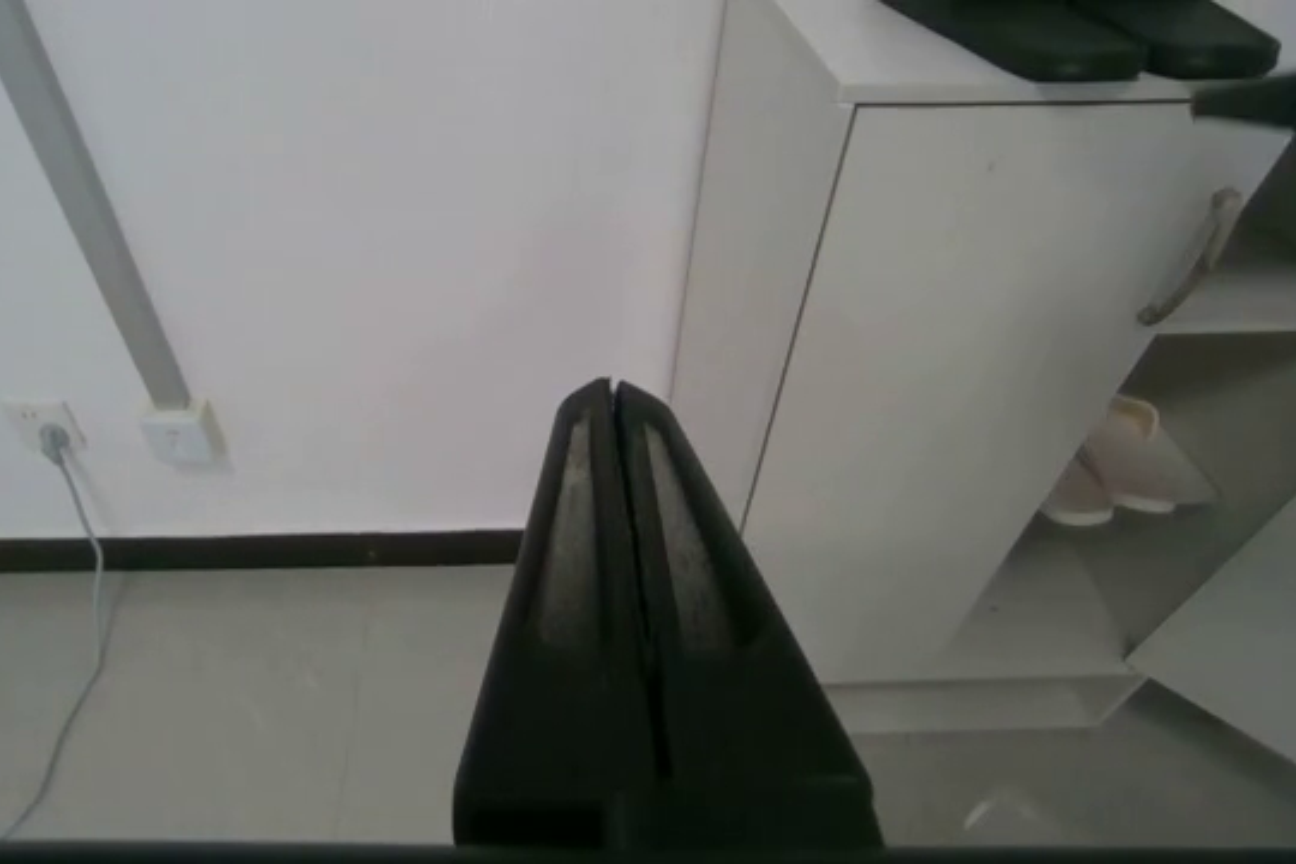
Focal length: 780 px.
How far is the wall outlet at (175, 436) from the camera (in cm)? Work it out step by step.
Actual size ≈ 6.8 cm
Edge pixels: (150, 442), (216, 429)
Apparent size = √((216 - 150)² + (442 - 429)²) = 67 px
Distance from the camera = focal length × actual size / apparent size = 780 × 6.8 / 67 = 79.2 cm
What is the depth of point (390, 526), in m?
0.921
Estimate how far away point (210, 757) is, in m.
0.815
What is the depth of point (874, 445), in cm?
51.6
